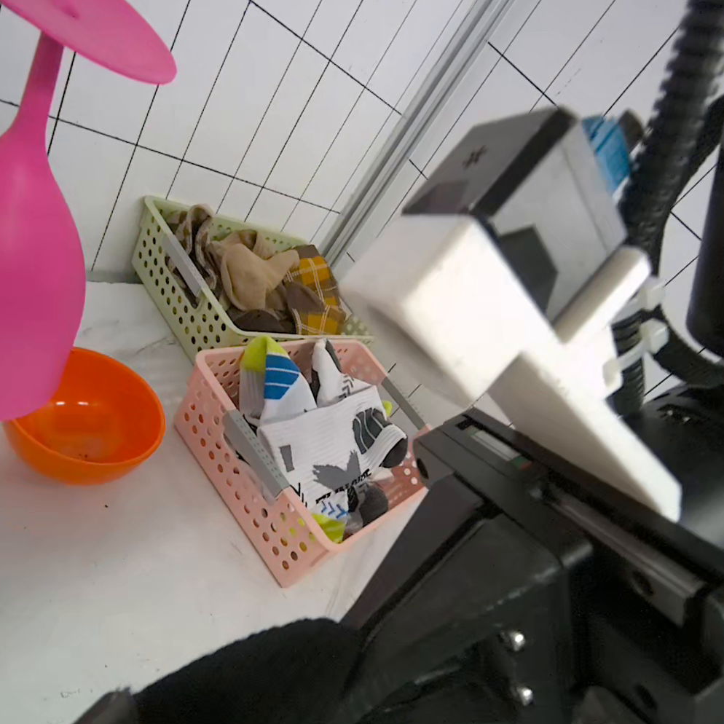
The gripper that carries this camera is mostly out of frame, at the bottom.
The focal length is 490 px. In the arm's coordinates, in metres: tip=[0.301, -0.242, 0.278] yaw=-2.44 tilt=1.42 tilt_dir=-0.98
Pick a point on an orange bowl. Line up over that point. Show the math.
Orange bowl: pixel (92, 441)
Where the gripper would land: below the image
Offset right in the image ≈ -0.073 m
Offset up in the image ≈ 0.266 m
Image right, in the arm's axes = (cos(yaw), sin(yaw)) = (cos(-2.44), sin(-2.44)) = (-0.764, -0.645)
Image up, in the arm's axes = (-sin(yaw), cos(yaw)) = (0.645, -0.764)
Move = offset right × image right + offset up × image up = -0.073 × (-0.764, -0.645) + 0.266 × (0.645, -0.764) = (0.227, -0.156) m
Goal = tip + move = (0.301, -0.242) + (0.227, -0.156) = (0.528, -0.398) m
Distance to move = √(0.227² + (-0.156)²) = 0.275 m
Lined up to begin with (within 0.02 m)? 0.275 ≥ 0.02, so no
